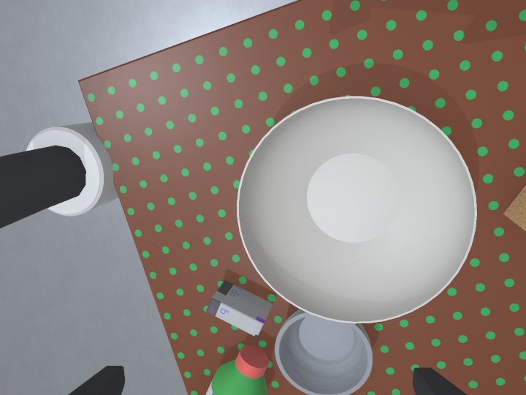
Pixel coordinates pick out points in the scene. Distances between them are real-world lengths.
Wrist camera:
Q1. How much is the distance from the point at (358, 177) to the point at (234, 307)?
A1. 0.163 m

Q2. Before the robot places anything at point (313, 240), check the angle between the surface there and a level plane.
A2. 29°

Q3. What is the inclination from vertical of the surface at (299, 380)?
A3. 6°

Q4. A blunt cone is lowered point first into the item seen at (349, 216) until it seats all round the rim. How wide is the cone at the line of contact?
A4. 0.177 m

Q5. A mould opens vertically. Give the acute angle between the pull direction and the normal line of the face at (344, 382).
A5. 79°

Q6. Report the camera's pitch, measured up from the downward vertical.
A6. 19°

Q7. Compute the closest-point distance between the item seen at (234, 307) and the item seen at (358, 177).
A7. 0.046 m

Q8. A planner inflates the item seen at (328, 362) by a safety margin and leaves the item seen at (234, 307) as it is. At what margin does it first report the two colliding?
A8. 0.015 m

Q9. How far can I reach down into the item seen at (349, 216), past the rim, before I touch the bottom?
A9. 0.057 m

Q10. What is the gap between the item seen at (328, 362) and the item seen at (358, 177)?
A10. 0.008 m

